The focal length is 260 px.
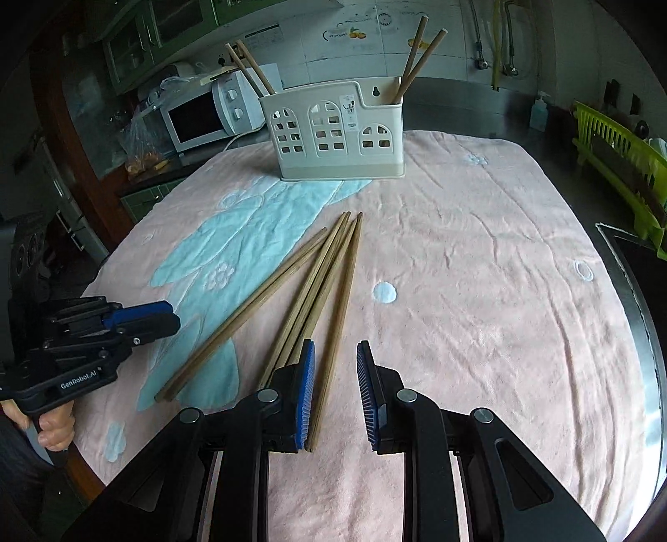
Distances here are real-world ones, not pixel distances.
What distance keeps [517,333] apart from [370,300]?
4.91 inches

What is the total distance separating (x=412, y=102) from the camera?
2.681 feet

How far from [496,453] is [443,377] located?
11.1 centimetres

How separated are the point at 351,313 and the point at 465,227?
159mm

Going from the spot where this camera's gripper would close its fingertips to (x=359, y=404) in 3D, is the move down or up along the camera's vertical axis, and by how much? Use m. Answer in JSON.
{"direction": "down", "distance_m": 0.042}

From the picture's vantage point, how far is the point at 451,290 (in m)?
0.198

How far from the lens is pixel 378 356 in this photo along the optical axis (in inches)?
6.83

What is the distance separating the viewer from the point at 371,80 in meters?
0.275

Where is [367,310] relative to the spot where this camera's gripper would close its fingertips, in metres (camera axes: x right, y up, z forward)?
(0.026, 0.015, 0.072)

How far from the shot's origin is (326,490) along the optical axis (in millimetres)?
118

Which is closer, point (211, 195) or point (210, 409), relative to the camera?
point (210, 409)

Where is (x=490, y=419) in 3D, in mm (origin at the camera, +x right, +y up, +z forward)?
(50, -42, 61)

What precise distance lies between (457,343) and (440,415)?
116 millimetres

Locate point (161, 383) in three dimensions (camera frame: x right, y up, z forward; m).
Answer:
(-0.155, -0.091, 0.182)

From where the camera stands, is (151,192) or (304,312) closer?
(304,312)

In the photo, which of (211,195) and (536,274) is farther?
(211,195)

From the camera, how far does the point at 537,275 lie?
188mm

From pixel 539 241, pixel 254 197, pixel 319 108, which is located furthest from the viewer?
pixel 254 197

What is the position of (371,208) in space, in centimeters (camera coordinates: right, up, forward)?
(4.5, 8.8, 29.1)

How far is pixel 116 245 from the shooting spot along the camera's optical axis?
3.207ft

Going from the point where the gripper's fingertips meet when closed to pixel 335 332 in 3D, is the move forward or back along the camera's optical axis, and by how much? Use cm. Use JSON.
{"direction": "forward", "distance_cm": 5.9}

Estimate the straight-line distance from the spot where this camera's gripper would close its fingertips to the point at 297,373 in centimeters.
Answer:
3.8

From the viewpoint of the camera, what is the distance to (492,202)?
267mm

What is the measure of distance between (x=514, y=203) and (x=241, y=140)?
766mm

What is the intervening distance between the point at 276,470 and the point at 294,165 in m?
0.377

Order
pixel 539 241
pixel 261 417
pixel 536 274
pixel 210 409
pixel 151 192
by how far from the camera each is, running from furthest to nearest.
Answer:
pixel 151 192, pixel 539 241, pixel 536 274, pixel 210 409, pixel 261 417

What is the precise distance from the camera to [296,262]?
0.247m
